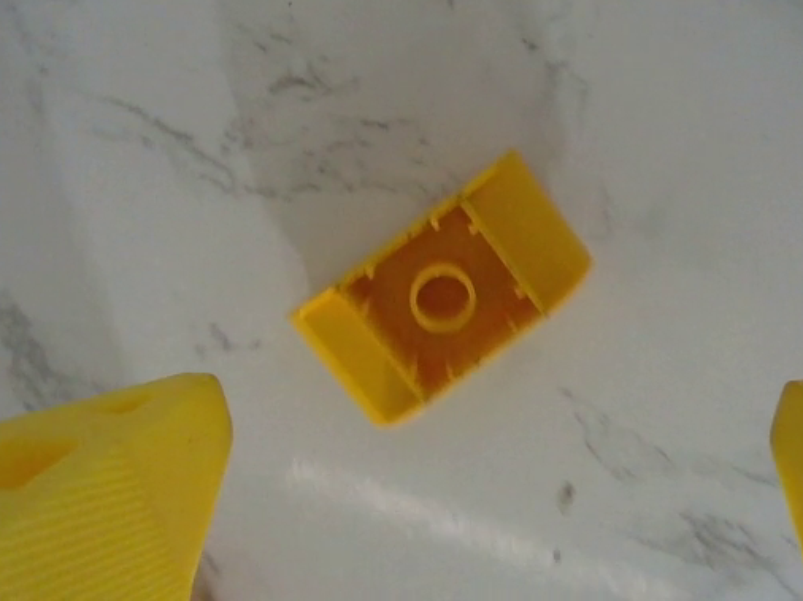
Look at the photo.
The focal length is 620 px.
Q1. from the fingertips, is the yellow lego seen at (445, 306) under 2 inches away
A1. Yes

